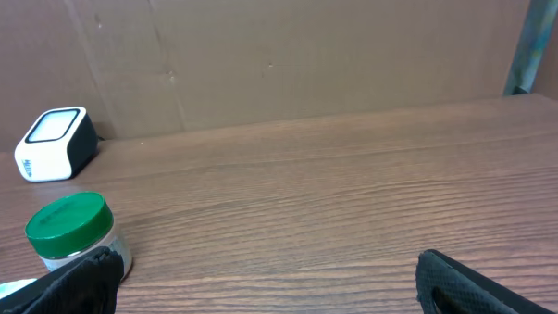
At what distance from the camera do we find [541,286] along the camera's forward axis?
0.258m

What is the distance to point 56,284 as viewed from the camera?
0.068 metres

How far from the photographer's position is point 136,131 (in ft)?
2.057

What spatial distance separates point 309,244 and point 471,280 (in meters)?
0.259

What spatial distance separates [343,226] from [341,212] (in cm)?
2.4

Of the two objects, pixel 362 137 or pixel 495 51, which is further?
pixel 495 51

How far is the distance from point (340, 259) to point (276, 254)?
0.066 m

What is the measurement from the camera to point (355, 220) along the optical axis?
34.8 centimetres

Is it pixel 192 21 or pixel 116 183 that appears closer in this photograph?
pixel 116 183

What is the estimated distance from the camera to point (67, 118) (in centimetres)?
52.5

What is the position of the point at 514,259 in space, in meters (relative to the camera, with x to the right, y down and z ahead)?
(0.220, 0.096, 0.283)

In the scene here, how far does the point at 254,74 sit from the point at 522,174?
0.447 m

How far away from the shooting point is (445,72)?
1.954 feet

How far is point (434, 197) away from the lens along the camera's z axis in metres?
0.370

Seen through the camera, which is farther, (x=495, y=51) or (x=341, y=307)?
(x=495, y=51)

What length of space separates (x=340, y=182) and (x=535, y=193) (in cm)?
22.8

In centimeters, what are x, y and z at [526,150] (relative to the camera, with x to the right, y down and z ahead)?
(36.1, -1.0, 44.0)

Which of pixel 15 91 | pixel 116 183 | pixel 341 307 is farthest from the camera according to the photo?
pixel 15 91

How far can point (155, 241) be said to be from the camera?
35.1 cm

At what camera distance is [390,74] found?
59.2cm

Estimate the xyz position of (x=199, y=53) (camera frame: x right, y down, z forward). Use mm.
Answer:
(-148, -193, 554)

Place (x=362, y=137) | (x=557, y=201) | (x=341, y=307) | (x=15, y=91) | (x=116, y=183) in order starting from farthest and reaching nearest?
(x=15, y=91)
(x=362, y=137)
(x=116, y=183)
(x=557, y=201)
(x=341, y=307)

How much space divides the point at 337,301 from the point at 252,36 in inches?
18.01
